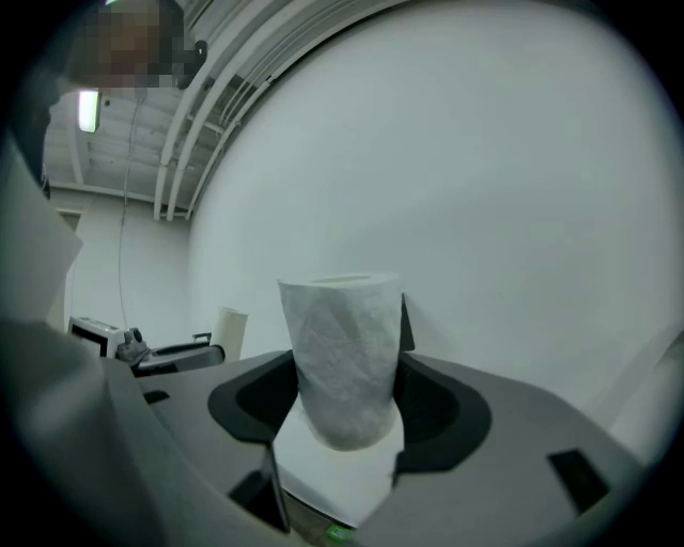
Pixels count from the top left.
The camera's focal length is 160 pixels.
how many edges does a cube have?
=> a cube has 12 edges.
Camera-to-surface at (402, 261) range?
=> Somewhere near 23.7 centimeters.
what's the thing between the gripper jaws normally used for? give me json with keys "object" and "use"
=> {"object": "roll of white paper", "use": "wiping and cleaning up"}
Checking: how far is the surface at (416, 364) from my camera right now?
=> Its depth is about 7.6 centimeters.
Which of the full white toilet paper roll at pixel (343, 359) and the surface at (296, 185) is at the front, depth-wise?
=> The full white toilet paper roll at pixel (343, 359) is in front.
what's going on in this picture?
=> a gripper with grey and black jaws is around a white paper roll in a room with white walls and exposed pipes on the ceiling, with a person partly visible at the upper left.
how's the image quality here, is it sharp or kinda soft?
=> a bit soft and hazy
